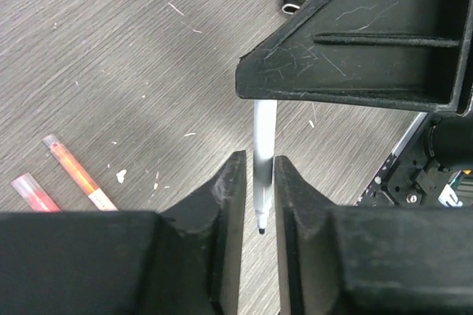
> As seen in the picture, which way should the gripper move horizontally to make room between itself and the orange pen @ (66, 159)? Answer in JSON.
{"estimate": "right"}
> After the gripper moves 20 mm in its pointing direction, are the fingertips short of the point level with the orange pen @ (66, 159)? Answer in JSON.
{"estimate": true}
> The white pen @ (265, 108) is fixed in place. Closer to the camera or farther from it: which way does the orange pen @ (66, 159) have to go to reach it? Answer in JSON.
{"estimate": "closer"}
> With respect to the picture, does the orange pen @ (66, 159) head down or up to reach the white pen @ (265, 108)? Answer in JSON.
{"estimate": "up"}
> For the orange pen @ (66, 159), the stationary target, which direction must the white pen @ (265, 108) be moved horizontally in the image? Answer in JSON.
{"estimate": "left"}
